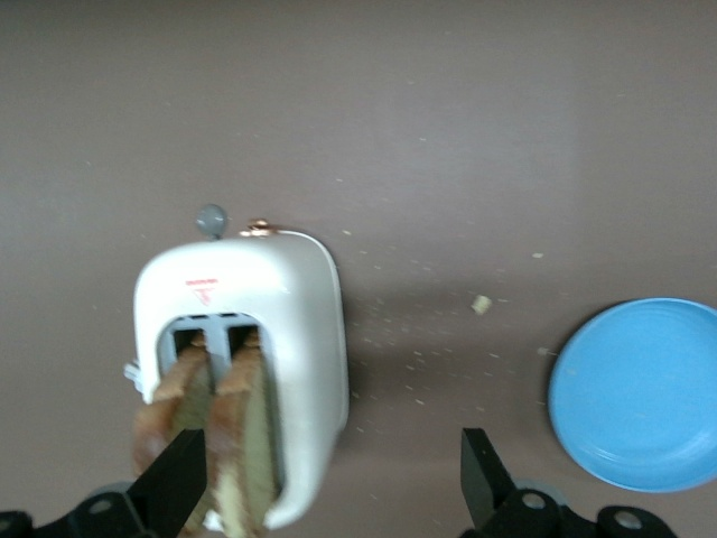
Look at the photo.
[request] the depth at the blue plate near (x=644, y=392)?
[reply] About 439 millimetres.
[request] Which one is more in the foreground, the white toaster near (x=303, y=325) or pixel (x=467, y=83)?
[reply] Closer: the white toaster near (x=303, y=325)
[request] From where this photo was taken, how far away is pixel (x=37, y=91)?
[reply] 468 millimetres or so.
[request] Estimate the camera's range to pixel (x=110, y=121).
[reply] The camera is 464 millimetres from pixel (x=110, y=121).
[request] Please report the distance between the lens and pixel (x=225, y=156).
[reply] Looks like 457 millimetres.
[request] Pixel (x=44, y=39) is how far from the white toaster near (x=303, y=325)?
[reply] 438 millimetres or so.
